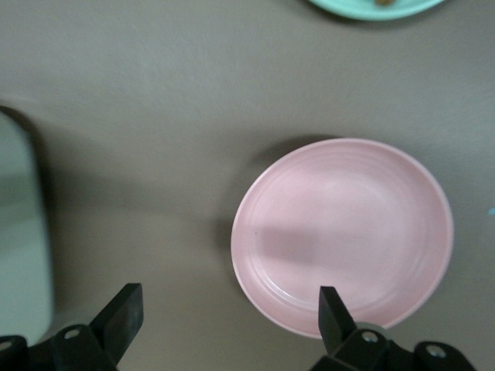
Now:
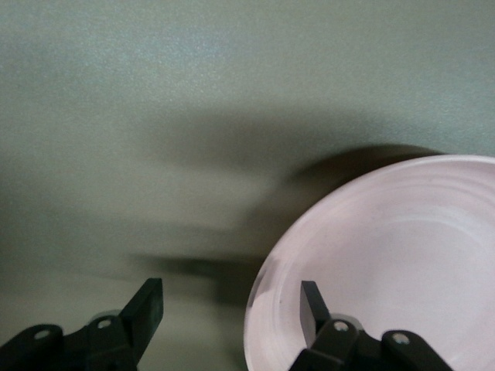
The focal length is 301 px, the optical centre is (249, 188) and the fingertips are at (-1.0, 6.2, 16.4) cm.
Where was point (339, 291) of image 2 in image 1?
[292, 227]
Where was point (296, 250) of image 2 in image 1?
[261, 201]
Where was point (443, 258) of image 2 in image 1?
[356, 205]
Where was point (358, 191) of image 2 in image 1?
[298, 160]
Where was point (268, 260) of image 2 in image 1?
[240, 208]
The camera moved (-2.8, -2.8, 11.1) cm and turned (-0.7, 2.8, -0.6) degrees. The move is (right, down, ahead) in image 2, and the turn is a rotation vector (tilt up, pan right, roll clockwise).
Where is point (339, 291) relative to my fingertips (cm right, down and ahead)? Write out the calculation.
Match in image 1: (292, 227)
Lens distortion: small
Corrected for the turn = (292, 227) rotated by (0.7, -2.8, 0.6) degrees = (277, 223)
Parallax in y = 223 - 291 = -68 px
Pixels from centre = 223 - 188 = 35 px
Depth = (focal length * move down - pixels from centre * move ahead) / parallax = (301 * (-2.8) - 35 * 11.1) / (-68) = (-842.8 - 388.5) / (-68) = -1231.3 / (-68) = 18.1 cm
Right of the camera = (x - centre x) * depth / focal length = (339 - 249) * 18.1 / 301 = 5.4 cm
Down from the camera = (y - centre y) * depth / focal length = (291 - 188) * 18.1 / 301 = 6.2 cm
From the fingertips = (right, down, depth) - fingertips = (5.4, 6.2, 18.1) - (-1.0, 6.2, 16.4) = (6.4, 0.0, 1.7) cm
Between the fingers? no
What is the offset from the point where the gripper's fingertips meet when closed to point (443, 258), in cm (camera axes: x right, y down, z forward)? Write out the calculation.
Match in image 1: (356, 205)
Lens distortion: small
Corrected for the turn = (356, 205) rotated by (0.7, -2.8, 0.6) degrees = (339, 202)
Parallax in x = 339 - 443 = -104 px
Pixels from centre = 339 - 249 = 90 px
Depth = (focal length * move right - pixels from centre * move ahead) / parallax = (301 * (-2.8) - 90 * 11.1) / (-104) = (-842.8 - 999) / (-104) = -1841.8 / (-104) = 17.7 cm
Right of the camera = (x - centre x) * depth / focal length = (443 - 249) * 17.7 / 301 = 11.4 cm
Down from the camera = (y - centre y) * depth / focal length = (258 - 188) * 17.7 / 301 = 4.1 cm
From the fingertips = (right, down, depth) - fingertips = (11.4, 4.1, 17.7) - (-1.0, 6.2, 16.4) = (12.4, -2.1, 1.3) cm
Between the fingers? no
